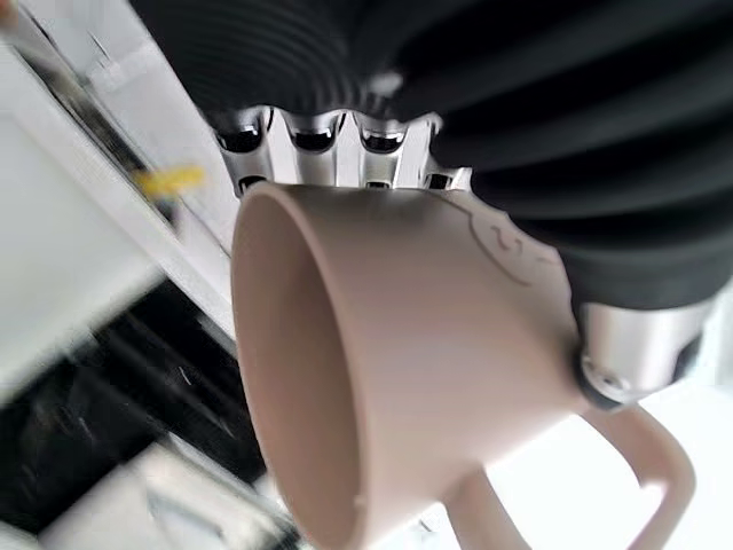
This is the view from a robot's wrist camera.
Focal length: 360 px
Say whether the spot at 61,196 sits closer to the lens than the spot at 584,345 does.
No.
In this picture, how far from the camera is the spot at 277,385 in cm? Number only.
14.5
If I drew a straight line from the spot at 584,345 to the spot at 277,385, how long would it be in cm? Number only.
11.0
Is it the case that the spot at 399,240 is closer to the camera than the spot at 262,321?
Yes.
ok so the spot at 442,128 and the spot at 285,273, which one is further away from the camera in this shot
spot at 285,273
